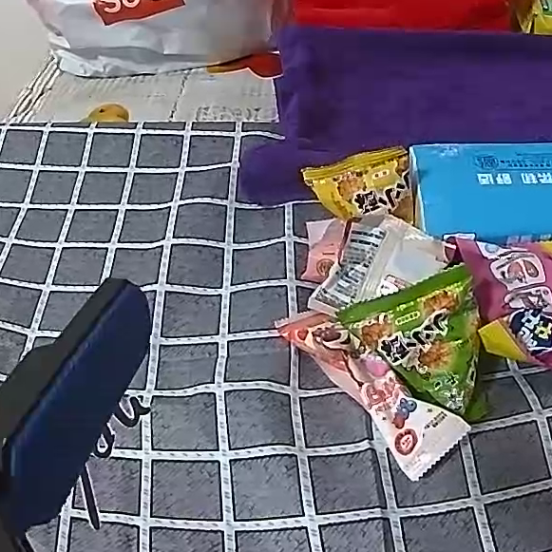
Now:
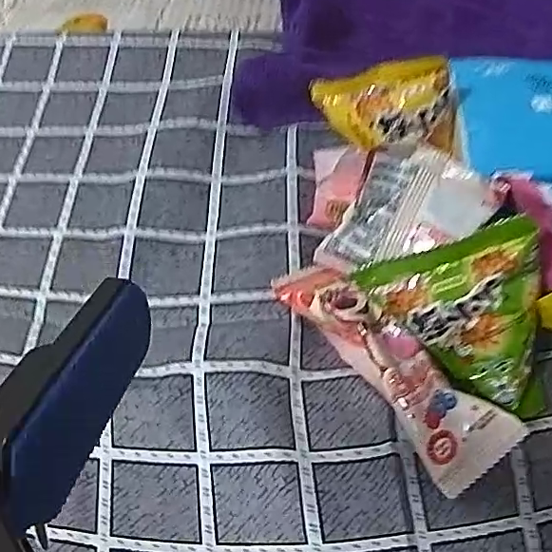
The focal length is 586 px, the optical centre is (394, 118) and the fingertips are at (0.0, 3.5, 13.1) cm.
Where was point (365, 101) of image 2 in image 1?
[344, 182]
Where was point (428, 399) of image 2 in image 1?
[396, 406]
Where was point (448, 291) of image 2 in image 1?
[406, 323]
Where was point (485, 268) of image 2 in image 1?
[433, 305]
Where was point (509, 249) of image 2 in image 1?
[452, 290]
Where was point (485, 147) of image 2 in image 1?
[438, 216]
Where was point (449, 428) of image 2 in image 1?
[412, 428]
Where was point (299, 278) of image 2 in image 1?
[296, 320]
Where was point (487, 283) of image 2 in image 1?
[435, 316]
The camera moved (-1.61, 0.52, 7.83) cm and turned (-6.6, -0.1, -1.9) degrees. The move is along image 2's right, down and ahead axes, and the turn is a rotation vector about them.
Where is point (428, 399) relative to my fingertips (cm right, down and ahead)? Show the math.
In image 1: (396, 406)
Lens distortion: too large to triangulate
Depth ≈ 20.6 cm
Right of the camera ≈ 1.3 cm
Down from the camera ≈ 10.8 cm
From the fingertips = (right, down, depth) − fingertips = (1.3, 10.8, 20.6) − (0.0, 3.5, 13.1) = (1.3, 7.3, 7.5) cm
Would the fingertips close on that exact spot? no
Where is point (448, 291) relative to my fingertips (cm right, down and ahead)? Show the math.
In image 1: (406, 323)
Lens distortion: small
Without the rotation = (406, 323) rotated by (6.6, 0.1, 1.9) degrees = (401, 250)
Parallax in x = 401 − 448 = -47 px
Pixels from centre = 401 − 394 = 7 px
Depth = (focal length × move right − pixels from centre × move ahead) / parallax = (586 × (-1.61) − 7 × 7.83) / (-47) = (-943.46 − 54.81) / (-47) = -998.27 / (-47) = 21.2 cm
Right of the camera ≈ 2.0 cm
Down from the camera ≈ 6.5 cm
From the fingertips = (right, down, depth) − fingertips = (2.0, 6.5, 21.2) − (0.0, 3.5, 13.1) = (2.0, 3.0, 8.1) cm
Would the fingertips close on that exact spot? no
